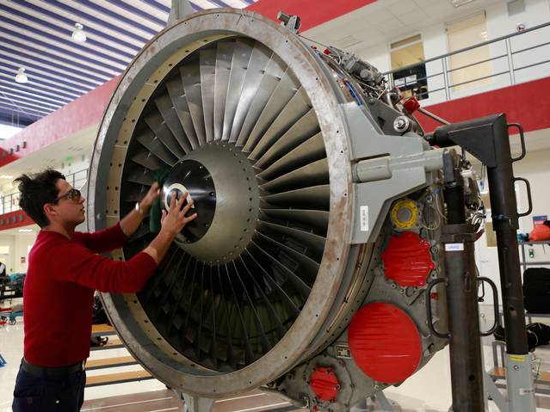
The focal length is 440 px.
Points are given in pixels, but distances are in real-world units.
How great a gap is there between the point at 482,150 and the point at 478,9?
9.82 metres

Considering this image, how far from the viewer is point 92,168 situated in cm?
239

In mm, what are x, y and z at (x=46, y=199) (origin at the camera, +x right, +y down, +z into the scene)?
(-1153, -35, 2184)

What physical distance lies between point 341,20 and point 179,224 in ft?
28.2

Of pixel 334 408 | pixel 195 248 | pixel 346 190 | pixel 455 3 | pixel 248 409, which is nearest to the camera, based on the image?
pixel 346 190

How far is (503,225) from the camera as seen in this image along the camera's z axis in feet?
5.50

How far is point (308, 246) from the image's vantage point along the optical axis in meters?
2.06

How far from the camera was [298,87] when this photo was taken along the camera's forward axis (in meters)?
2.01

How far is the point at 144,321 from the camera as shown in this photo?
2282 mm

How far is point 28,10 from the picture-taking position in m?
12.8

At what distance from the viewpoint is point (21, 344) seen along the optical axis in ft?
26.0

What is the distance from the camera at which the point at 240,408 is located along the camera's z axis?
14.4 feet

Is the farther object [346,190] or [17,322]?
[17,322]

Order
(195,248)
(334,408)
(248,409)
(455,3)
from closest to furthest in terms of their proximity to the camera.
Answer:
(334,408) → (195,248) → (248,409) → (455,3)

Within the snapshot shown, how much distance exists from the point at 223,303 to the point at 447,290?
1.14 m

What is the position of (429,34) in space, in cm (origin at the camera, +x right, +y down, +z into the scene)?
(372, -413, 1071)

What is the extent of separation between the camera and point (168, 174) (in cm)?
226

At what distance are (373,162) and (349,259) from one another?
35cm

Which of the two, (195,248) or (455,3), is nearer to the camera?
(195,248)

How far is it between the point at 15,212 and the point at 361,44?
16035 mm

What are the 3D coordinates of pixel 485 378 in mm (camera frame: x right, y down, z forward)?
(1586, 1297, 3364)

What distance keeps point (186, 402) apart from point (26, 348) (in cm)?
82

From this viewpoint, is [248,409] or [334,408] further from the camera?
[248,409]
